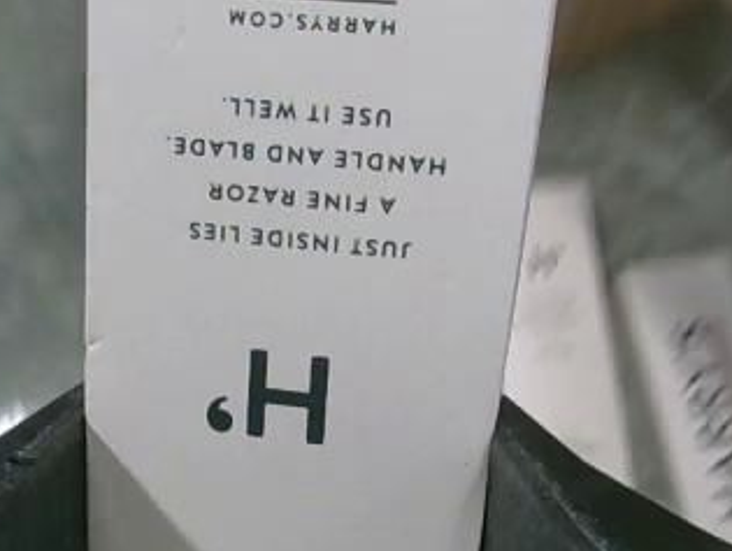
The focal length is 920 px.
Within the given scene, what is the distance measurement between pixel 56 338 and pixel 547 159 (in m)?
0.297

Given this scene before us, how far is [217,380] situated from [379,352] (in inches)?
0.85

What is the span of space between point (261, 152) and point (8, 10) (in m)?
0.538

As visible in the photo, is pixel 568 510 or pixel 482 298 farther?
pixel 482 298

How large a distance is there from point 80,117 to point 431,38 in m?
0.480

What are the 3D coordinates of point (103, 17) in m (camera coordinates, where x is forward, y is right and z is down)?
(0.111, -0.032, -0.032)

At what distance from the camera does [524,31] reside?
11.0 cm

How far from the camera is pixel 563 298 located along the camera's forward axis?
0.468m

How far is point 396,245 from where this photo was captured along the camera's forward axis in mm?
114

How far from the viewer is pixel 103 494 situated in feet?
0.399

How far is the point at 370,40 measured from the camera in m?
0.110

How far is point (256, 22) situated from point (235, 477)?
58mm

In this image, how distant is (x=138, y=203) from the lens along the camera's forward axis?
0.115m

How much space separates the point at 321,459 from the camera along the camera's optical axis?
0.392 feet

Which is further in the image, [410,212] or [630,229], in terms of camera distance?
[630,229]

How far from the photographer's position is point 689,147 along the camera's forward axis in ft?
1.773

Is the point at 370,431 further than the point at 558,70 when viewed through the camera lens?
No

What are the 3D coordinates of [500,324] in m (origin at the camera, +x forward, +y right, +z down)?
(0.116, 0.017, 0.006)

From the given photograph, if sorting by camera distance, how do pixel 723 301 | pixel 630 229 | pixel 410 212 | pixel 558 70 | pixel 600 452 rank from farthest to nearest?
1. pixel 558 70
2. pixel 630 229
3. pixel 723 301
4. pixel 600 452
5. pixel 410 212

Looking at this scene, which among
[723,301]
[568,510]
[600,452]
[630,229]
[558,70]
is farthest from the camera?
[558,70]

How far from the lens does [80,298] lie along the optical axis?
20.51 inches

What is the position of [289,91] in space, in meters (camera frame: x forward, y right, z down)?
(0.112, -0.009, -0.022)

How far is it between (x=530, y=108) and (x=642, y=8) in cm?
47.4
